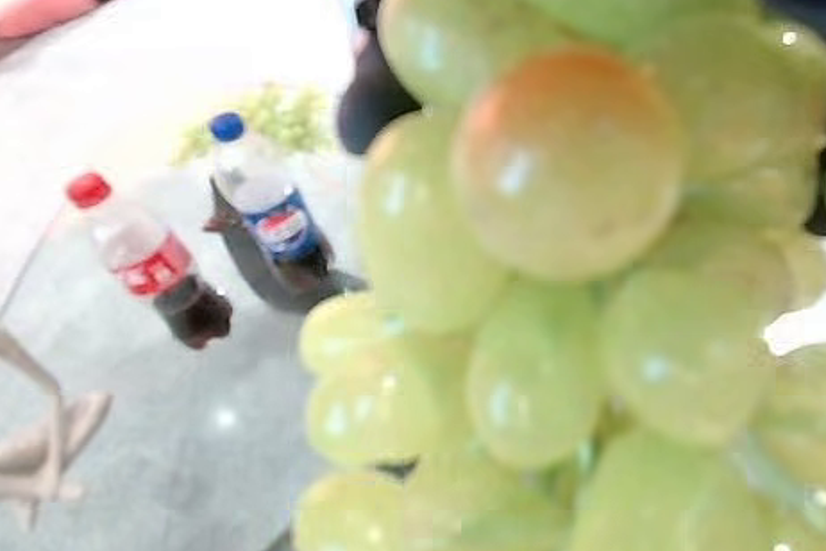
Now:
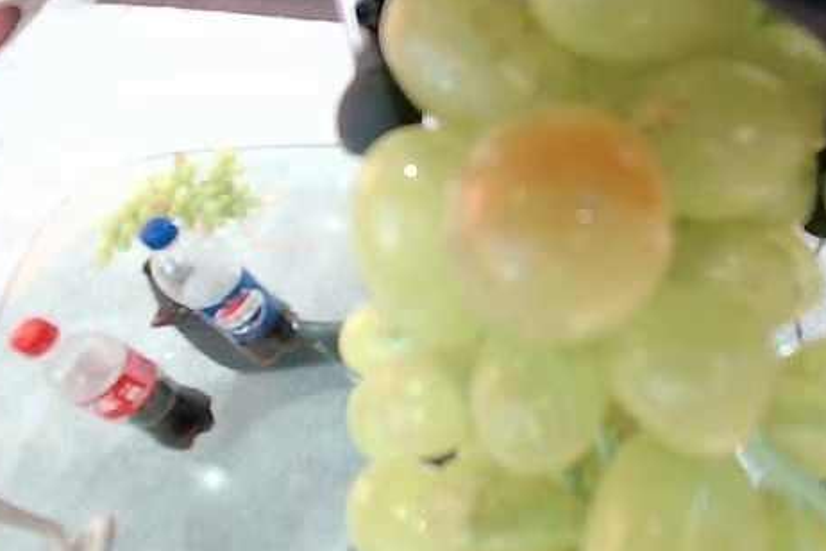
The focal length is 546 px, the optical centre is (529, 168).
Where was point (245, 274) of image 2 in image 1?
[296, 193]
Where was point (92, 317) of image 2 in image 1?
[152, 208]
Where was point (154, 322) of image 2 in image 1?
[205, 226]
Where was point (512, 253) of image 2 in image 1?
moved
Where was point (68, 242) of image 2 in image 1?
[154, 138]
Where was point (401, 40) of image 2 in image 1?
moved
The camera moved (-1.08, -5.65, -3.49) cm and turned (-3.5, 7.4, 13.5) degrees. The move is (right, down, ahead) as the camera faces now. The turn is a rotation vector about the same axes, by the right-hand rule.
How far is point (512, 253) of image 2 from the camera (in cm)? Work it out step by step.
Same point in image 1: it moved, so can't triangulate
Depth ≈ 6.5 cm
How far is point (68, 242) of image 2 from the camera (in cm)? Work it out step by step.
Same point in image 1: (154, 138)
Lens distortion: small
Corrected for the turn = (154, 138) rotated by (3.5, -7.4, -13.5) degrees = (40, 207)
Disparity in y = 207 - 242 = -35 px
Pixels from centre = 207 - 168 = 39 px
Depth = (focal length * move down - pixels from centre * move ahead) / disparity = (546 * (-5.65) - 39 * (-3.49)) / (-35) = (-3084.9 - (-136.11)) / (-35) = -2948.79 / (-35) = 84.3 cm
